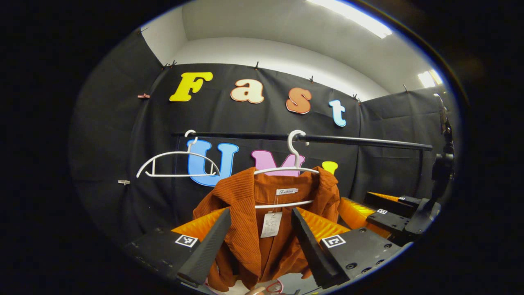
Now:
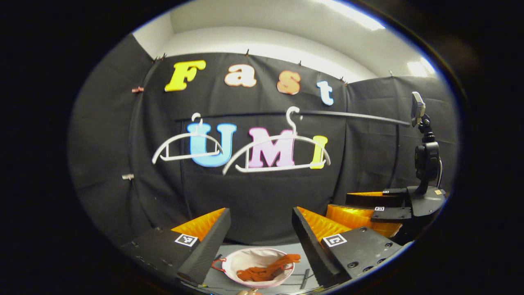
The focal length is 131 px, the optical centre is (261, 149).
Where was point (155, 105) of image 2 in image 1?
[158, 115]
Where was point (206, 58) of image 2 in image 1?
[214, 69]
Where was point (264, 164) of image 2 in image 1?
hidden
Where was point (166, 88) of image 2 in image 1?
[171, 98]
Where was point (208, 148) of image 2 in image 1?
[205, 167]
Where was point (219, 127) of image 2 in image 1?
[220, 146]
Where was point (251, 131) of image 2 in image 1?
[254, 153]
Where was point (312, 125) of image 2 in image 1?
[321, 149]
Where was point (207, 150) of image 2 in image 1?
[204, 169]
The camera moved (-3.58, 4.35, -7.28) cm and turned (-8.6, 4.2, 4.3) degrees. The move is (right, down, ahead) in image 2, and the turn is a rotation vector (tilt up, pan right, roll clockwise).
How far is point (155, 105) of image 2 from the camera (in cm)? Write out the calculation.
Match in image 1: (158, 115)
Lens distortion: too large to triangulate
Estimated depth ≈ 67.3 cm
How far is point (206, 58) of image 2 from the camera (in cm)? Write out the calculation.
Match in image 1: (214, 69)
Lens distortion: too large to triangulate
Estimated depth ≈ 73.0 cm
